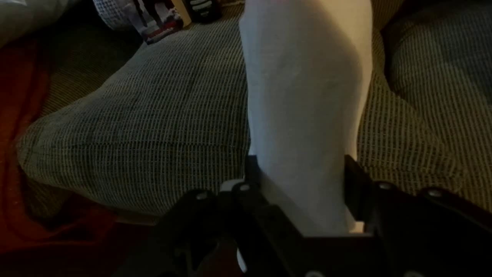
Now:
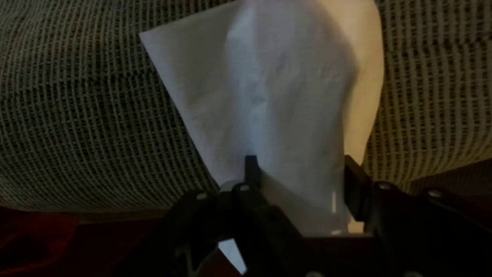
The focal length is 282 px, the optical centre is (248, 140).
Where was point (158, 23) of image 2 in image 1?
[208, 122]
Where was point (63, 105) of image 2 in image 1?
[151, 153]
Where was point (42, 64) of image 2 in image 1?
[145, 129]
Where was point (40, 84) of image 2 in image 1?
[142, 139]
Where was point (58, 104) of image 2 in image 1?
[148, 151]
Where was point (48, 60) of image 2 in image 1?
[148, 128]
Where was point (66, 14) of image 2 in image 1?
[161, 104]
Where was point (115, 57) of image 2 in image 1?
[183, 134]
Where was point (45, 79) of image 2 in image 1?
[145, 137]
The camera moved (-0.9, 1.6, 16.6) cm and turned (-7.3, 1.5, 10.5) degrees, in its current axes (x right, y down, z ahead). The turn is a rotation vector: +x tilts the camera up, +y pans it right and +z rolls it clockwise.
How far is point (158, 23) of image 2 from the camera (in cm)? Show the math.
Same point in image 1: (208, 122)
Lens distortion: small
Corrected for the turn = (208, 122) rotated by (7.3, -1.5, -10.5) degrees = (194, 94)
Disparity in y = 94 − 23 = 71 px
Pixels from centre = 94 − 140 = -46 px
Depth = (focal length × move down − pixels from centre × move ahead) / disparity = (282 × 1.6 − (-46) × 16.6) / 71 = (451.2 − (-763.6)) / 71 = 1214.8 / 71 = 17.1 cm
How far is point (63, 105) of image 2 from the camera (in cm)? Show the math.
Same point in image 1: (151, 153)
Lens distortion: small
Corrected for the turn = (151, 153) rotated by (7.3, -1.5, -10.5) degrees = (144, 135)
Disparity in x = 144 − 63 = 81 px
Pixels from centre = 144 − 248 = -104 px
Depth = (focal length × move right − pixels from centre × move ahead) / disparity = (282 × (-0.9) − (-104) × 16.6) / 81 = (-253.8 − (-1726.4)) / 81 = 1472.6 / 81 = 18.2 cm
